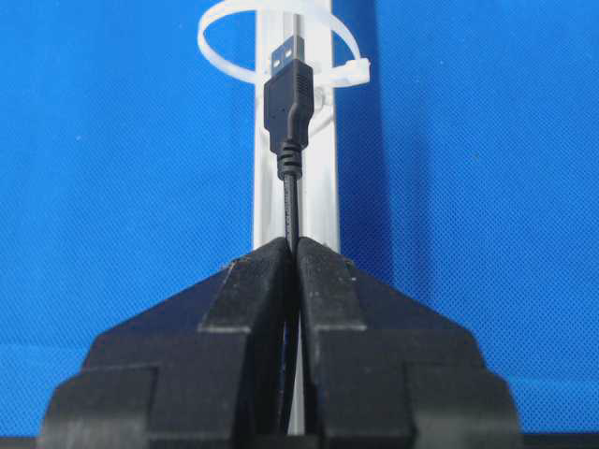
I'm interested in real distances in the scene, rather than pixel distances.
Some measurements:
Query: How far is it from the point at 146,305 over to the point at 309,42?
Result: approximately 11.7 cm
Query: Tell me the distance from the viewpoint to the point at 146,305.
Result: approximately 22.2 cm
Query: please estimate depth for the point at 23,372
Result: approximately 21.3 cm
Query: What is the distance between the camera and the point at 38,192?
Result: approximately 23.8 cm
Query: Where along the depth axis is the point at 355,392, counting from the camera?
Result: approximately 7.0 cm
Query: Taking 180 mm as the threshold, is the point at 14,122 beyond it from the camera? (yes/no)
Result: yes
